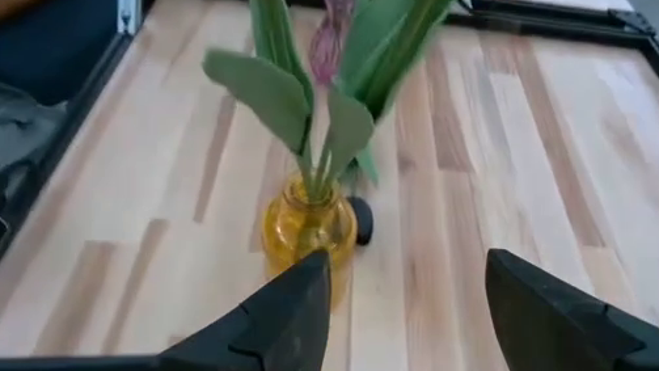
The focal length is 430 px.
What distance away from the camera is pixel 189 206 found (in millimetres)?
395

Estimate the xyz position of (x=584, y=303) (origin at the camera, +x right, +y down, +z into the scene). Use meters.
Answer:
(0.045, 0.021, 0.070)

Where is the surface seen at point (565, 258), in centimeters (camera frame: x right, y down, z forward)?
(22.3, 6.9, 37.9)

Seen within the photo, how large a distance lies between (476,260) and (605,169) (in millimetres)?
218

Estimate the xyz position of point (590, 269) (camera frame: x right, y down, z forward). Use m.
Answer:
(0.244, 0.078, 0.373)

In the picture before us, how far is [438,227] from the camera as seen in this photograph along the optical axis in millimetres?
395

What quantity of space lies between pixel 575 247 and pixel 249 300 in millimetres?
403

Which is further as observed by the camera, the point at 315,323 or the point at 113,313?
the point at 113,313

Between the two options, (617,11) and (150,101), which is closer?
(150,101)

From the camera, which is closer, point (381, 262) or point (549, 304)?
point (549, 304)

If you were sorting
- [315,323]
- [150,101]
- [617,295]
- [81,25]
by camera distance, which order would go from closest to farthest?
[315,323] < [617,295] < [150,101] < [81,25]

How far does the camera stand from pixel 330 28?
1.509 feet

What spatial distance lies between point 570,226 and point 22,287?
47.7 centimetres

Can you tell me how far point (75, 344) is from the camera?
31.4 cm

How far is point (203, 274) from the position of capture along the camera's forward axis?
352 mm

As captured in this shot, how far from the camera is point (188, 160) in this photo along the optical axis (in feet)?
1.408

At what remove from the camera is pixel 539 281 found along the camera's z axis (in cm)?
8.1

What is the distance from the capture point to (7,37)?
96.8cm

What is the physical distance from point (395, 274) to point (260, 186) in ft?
0.501

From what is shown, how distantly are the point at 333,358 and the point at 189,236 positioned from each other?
0.161 metres

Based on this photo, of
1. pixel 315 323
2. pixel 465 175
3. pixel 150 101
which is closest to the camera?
pixel 315 323

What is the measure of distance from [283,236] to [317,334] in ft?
0.598

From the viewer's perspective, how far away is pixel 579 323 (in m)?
0.063
